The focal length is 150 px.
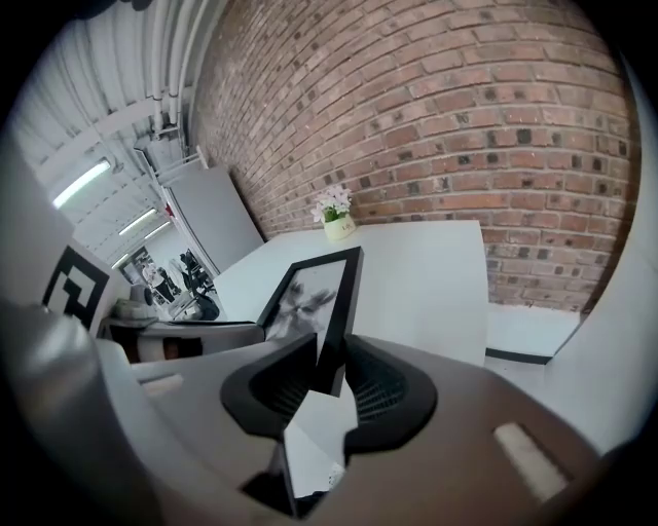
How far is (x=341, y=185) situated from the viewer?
625mm

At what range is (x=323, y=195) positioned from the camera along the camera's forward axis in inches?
22.26

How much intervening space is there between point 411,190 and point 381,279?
35.1cm

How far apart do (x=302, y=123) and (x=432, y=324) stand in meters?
0.806

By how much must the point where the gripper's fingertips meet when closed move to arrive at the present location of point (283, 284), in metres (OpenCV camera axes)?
(-0.053, -0.021, 0.079)

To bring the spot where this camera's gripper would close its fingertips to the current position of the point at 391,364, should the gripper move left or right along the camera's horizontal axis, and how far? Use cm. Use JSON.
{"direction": "right", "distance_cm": 3.5}

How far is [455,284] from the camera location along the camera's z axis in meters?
0.231

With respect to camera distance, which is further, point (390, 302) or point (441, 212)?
point (441, 212)

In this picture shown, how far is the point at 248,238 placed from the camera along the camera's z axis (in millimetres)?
1264

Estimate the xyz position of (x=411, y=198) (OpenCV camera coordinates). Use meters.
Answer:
(0.275, -0.206, 0.481)

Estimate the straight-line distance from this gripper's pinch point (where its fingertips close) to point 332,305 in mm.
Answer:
31

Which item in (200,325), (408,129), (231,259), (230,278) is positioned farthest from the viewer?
(231,259)

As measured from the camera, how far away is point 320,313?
5.27 inches

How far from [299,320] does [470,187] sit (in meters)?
0.550

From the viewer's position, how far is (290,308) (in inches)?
5.98

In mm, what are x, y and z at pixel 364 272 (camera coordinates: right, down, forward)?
(78, 34, 367)

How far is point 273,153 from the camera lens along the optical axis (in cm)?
73.9

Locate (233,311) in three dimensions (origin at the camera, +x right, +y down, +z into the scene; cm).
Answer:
(-31.2, 17.0, 43.1)

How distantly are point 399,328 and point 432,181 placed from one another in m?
0.450

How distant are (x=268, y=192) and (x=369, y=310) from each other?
3.430ft

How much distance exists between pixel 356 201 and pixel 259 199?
876mm

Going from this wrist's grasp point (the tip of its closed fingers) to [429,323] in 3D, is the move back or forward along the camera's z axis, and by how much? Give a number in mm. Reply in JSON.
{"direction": "forward", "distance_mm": 92}

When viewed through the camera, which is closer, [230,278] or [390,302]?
[390,302]

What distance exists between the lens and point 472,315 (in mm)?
172

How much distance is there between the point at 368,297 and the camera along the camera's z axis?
0.293 metres

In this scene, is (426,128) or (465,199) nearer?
(426,128)

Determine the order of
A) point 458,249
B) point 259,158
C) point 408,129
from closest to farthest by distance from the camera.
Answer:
1. point 458,249
2. point 408,129
3. point 259,158
